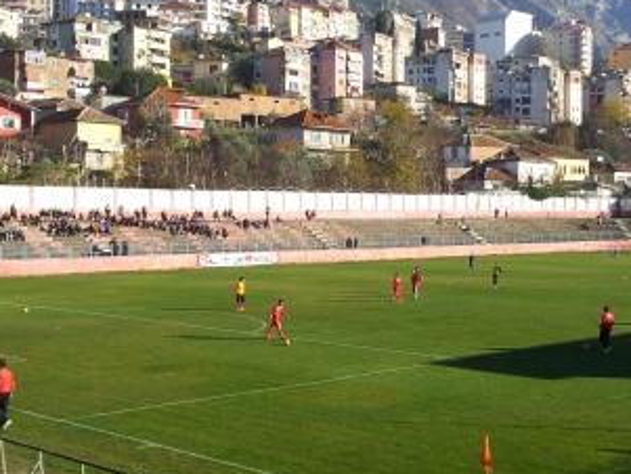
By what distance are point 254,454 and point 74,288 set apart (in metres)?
37.9

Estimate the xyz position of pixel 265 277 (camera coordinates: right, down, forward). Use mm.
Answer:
(-2877, 2372, 65380)

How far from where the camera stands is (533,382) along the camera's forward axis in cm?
2841

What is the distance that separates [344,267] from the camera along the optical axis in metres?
75.6

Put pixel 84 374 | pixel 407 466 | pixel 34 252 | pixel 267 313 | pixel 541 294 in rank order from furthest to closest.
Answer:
pixel 34 252, pixel 541 294, pixel 267 313, pixel 84 374, pixel 407 466

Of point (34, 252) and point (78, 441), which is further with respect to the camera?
point (34, 252)

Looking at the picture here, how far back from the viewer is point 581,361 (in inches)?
1257

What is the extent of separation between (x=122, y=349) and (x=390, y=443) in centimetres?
1515

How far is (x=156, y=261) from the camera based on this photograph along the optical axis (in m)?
71.2

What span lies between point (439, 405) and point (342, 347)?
10.1 meters

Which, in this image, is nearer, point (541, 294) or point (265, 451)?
point (265, 451)

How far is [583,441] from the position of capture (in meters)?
21.5

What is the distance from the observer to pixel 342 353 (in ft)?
111

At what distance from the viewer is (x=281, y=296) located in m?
53.1

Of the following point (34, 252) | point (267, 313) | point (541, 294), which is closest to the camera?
point (267, 313)

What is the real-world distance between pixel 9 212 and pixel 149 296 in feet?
102

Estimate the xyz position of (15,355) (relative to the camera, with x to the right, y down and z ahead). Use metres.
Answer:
(-8.71, 3.46, 33.68)

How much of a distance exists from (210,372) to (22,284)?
31433 mm

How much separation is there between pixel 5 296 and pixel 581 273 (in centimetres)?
3678

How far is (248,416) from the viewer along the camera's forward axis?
24.4 meters

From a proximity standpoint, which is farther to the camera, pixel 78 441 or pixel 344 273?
pixel 344 273

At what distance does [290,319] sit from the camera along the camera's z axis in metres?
43.0

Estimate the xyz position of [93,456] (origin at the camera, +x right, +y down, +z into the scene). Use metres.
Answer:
(-4.00, 3.97, 20.81)
